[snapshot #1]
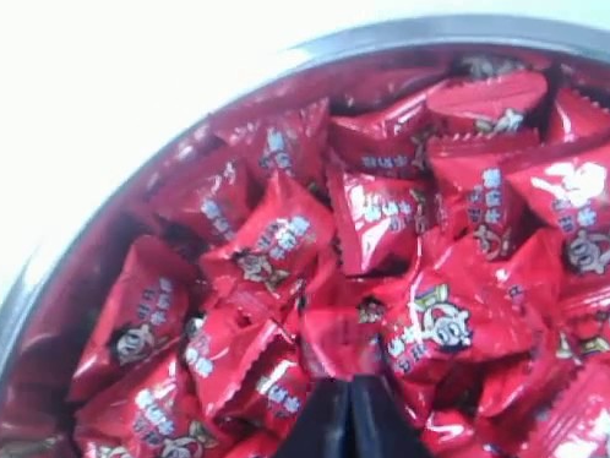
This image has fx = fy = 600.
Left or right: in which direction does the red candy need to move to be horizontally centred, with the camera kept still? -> left
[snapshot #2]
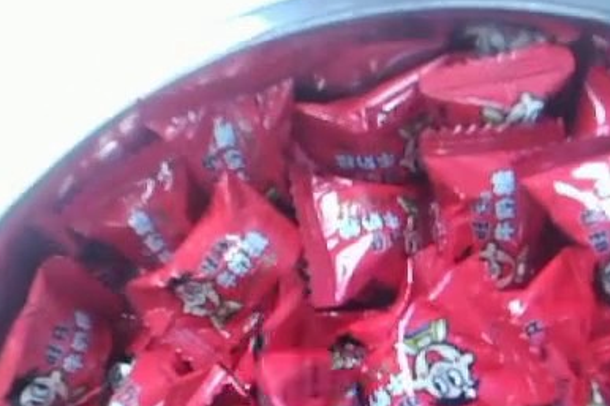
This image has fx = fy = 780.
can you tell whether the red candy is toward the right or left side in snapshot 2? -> right
